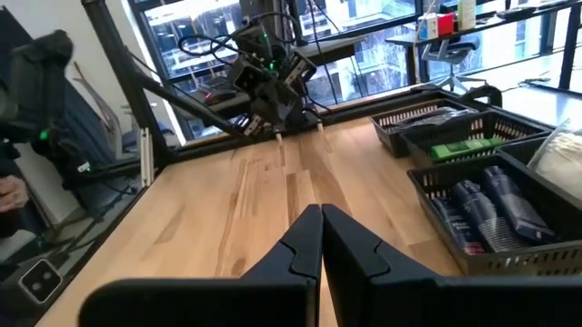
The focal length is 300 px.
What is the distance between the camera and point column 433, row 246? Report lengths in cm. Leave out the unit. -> 31.3
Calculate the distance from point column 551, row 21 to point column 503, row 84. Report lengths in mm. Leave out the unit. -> 1009
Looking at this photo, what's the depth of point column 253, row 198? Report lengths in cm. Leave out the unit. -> 50.2
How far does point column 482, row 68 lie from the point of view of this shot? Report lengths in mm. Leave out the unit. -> 3493
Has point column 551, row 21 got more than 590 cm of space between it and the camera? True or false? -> False
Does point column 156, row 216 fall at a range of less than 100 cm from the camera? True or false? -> True
